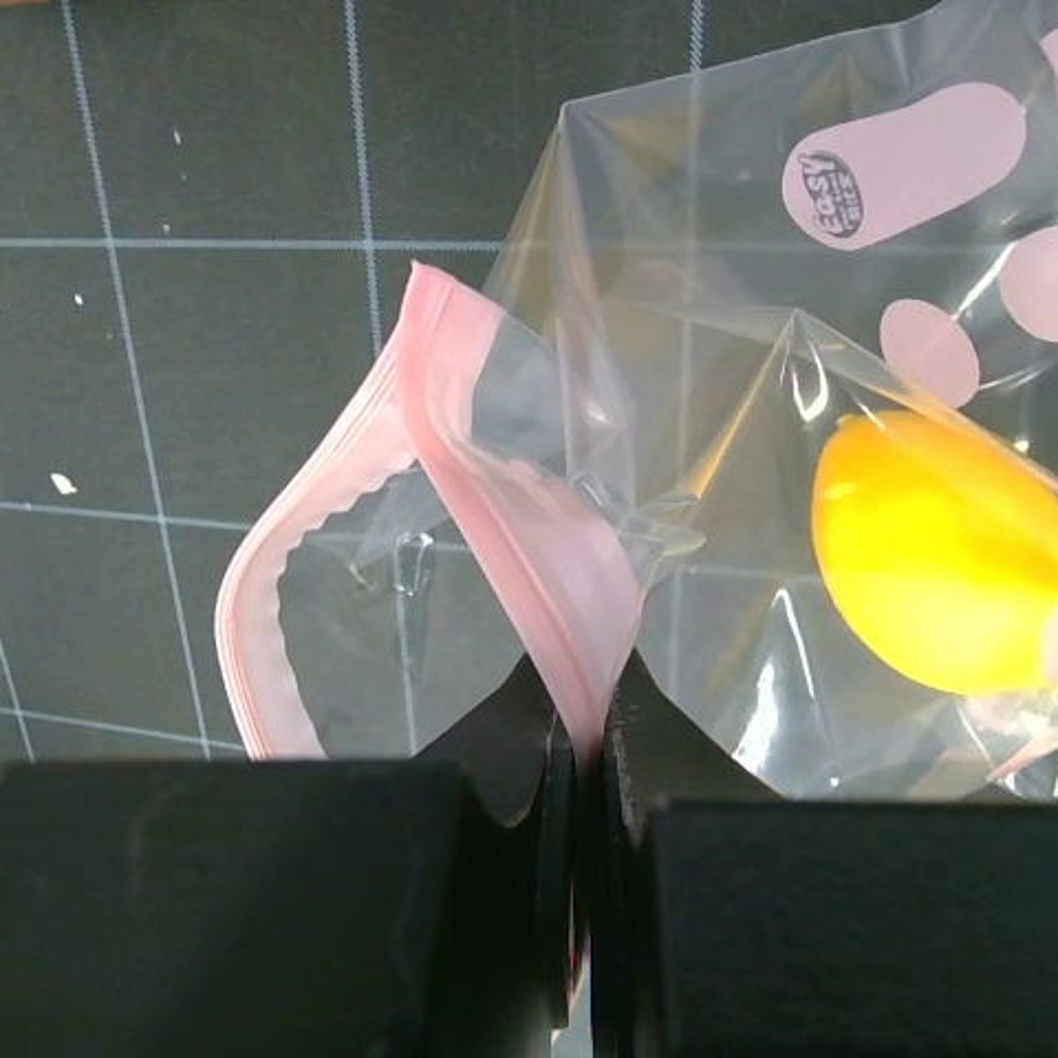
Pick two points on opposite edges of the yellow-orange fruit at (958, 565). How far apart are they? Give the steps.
Actual span ≈ 7.7 cm
Edges: (811, 490), (1052, 614)
Span in pixels = √((1052 − 811)² + (614 − 490)²) = 271 px
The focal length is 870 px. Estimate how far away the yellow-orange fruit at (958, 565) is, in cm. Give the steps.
Distance = focal length × actual span / span in pixels = 870 × 7.7 / 271 = 24.7 cm
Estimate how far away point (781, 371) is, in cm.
27.6
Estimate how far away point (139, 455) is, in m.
0.342
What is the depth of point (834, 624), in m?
0.298
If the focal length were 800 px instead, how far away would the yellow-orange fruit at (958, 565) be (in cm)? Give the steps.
Distance = focal length × actual span / span in pixels = 800 × 7.7 / 271 = 22.7 cm
